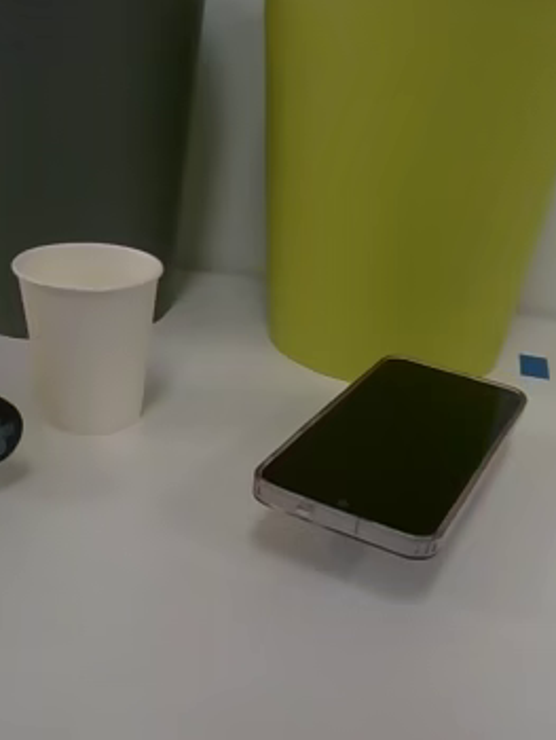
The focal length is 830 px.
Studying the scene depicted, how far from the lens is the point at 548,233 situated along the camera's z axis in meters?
0.639

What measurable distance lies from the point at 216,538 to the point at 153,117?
0.275 meters

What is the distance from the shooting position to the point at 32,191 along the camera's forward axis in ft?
1.624

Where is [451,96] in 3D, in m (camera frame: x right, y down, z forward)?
(0.086, -0.135, 0.432)

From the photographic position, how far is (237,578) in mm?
331

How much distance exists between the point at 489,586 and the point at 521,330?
32.8cm

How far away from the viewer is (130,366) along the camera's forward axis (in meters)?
0.422

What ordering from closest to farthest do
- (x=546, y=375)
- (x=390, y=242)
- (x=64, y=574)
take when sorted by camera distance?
(x=64, y=574), (x=390, y=242), (x=546, y=375)

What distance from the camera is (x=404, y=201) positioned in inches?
18.22

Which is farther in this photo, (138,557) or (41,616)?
(138,557)

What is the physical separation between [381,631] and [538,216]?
0.961 ft

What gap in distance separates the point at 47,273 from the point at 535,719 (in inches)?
12.33

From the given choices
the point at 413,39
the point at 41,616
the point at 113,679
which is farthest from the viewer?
the point at 413,39

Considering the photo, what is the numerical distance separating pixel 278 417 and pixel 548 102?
0.218 metres

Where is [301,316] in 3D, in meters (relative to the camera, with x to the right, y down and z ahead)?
(0.014, -0.032, 0.523)

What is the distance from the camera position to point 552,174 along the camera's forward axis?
491mm

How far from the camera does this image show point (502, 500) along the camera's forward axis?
40.5 cm

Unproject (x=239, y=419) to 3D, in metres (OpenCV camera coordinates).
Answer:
(-0.021, 0.028, 0.458)

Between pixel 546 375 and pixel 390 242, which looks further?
pixel 546 375

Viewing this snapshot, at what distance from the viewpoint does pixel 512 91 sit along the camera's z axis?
0.435 meters

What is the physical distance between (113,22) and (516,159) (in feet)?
0.745

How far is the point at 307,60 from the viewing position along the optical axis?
45.3 cm

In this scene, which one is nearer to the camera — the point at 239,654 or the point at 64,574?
the point at 239,654
